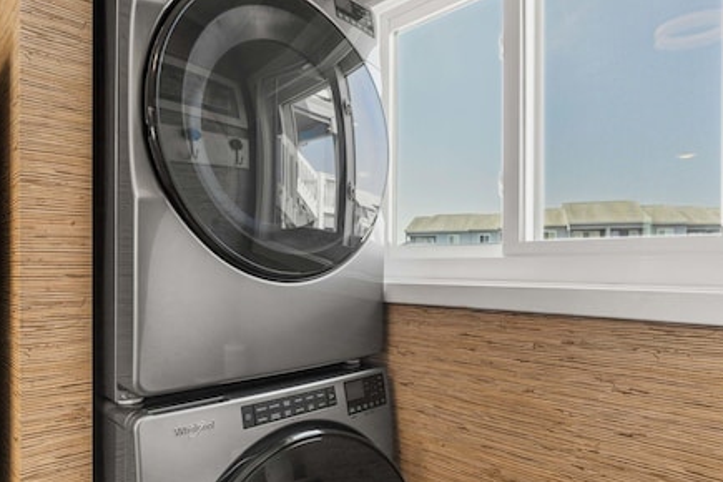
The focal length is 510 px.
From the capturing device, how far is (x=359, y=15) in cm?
133

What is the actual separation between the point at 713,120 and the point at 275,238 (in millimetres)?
901

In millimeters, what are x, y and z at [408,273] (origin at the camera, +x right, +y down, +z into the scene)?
(134, 98, 1540)

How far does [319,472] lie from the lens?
1032 millimetres

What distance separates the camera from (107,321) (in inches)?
35.3

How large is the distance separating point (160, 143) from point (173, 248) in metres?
0.18

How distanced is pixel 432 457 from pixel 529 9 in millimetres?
1161

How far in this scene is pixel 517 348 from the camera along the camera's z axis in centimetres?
116

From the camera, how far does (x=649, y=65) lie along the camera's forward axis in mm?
1190

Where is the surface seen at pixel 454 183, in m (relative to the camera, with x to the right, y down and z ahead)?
(0.27, -0.17, 1.55)

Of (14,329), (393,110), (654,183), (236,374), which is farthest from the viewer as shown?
(393,110)

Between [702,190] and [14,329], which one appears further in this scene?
[702,190]

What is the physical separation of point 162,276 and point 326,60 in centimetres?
63

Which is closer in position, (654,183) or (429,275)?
(654,183)

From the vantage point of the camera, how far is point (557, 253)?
4.03ft

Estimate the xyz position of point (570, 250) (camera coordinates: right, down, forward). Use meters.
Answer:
(0.47, 0.02, 1.21)

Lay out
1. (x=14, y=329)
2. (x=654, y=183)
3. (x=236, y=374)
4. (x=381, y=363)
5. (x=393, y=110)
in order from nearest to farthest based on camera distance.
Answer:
(x=14, y=329) → (x=236, y=374) → (x=654, y=183) → (x=381, y=363) → (x=393, y=110)

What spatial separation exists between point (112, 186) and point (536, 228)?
0.99 meters

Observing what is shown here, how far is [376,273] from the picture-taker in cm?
133

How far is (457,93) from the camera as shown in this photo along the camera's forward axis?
1.56m

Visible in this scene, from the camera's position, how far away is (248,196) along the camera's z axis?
0.99m

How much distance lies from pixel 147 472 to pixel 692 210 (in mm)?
1146
